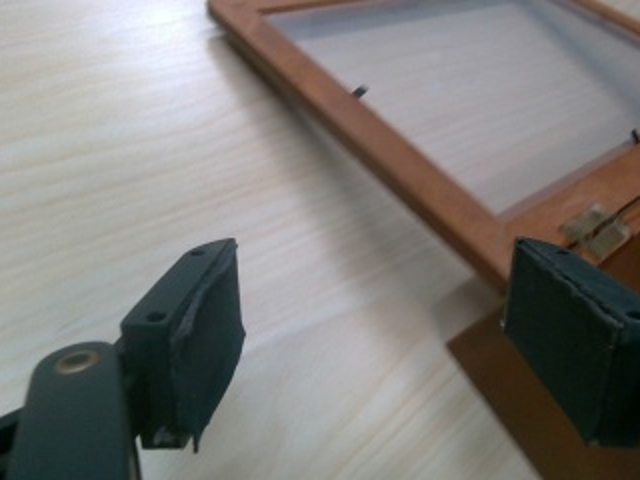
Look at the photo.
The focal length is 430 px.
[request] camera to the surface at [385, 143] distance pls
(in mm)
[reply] around 165 millimeters
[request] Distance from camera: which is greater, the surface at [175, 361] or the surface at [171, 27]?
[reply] the surface at [171, 27]
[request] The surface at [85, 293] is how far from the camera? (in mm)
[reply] around 141 millimeters
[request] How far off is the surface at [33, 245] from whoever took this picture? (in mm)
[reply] around 145 millimeters
